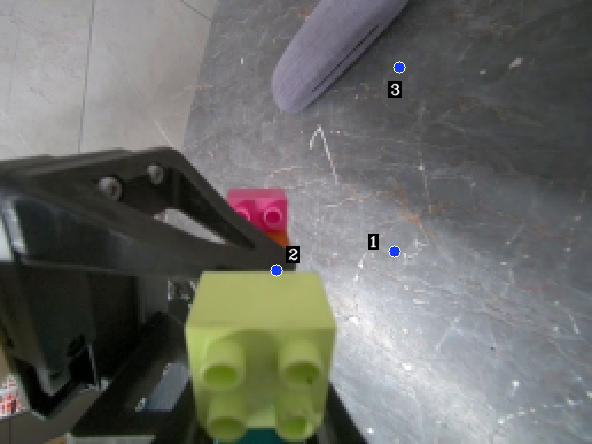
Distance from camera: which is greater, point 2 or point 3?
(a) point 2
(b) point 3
b
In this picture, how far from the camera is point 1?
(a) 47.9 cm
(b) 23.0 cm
b
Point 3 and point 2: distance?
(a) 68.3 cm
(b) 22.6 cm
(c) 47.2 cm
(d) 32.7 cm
b
